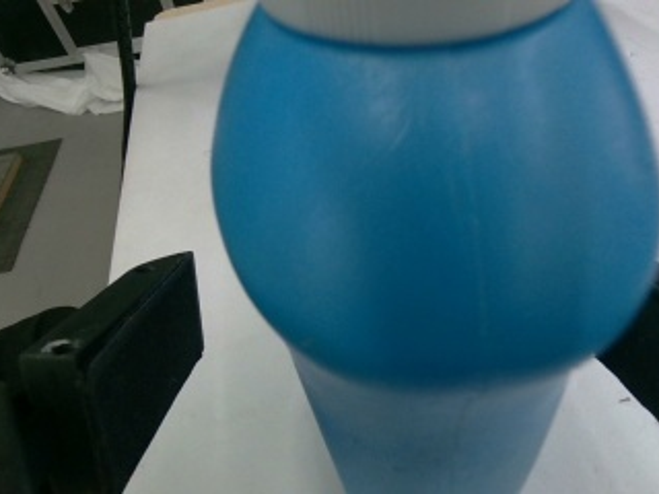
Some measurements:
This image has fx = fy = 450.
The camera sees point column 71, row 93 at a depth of 1.75m.
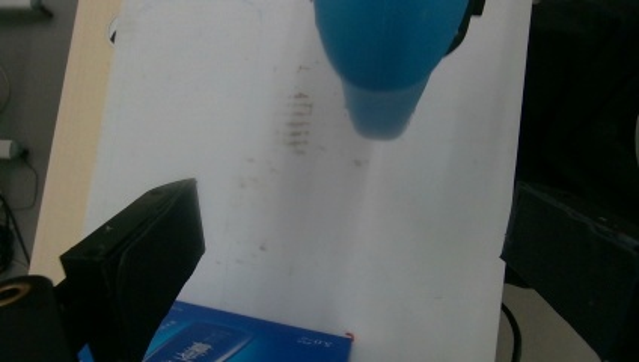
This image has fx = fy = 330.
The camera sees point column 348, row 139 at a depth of 0.37m.
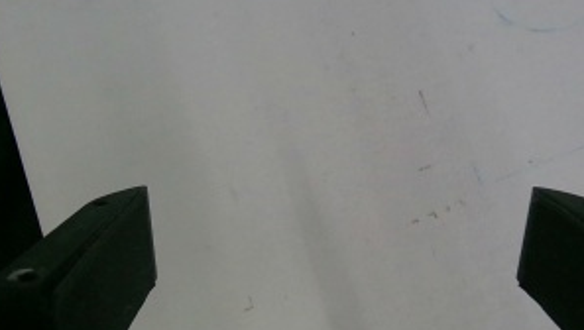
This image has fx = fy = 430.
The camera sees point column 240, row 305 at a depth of 0.24m.
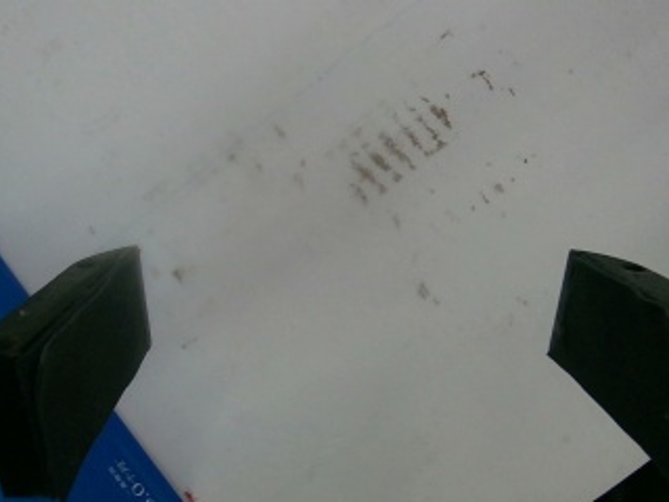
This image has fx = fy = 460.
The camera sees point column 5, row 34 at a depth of 0.26m.
